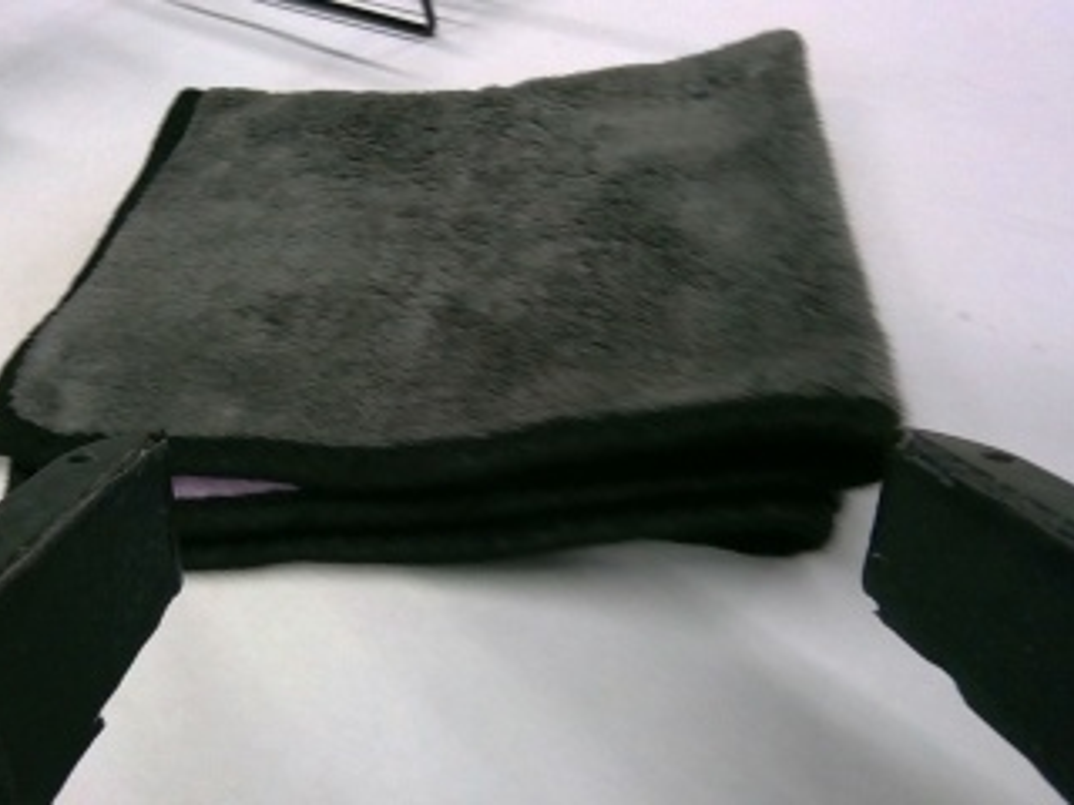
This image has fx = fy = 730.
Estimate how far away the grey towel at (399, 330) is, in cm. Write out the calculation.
Physical size ≈ 19.9 cm
Edges: (8, 369), (863, 284)
Size in pixels = √((863 - 8)² + (369 - 284)²) = 859 px
Distance from the camera = focal length · physical size / size in pixels = 730 · 19.9 / 859 = 16.9 cm
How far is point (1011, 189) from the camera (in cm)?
18.3
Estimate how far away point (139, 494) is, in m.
0.082
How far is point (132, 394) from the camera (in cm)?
17.4
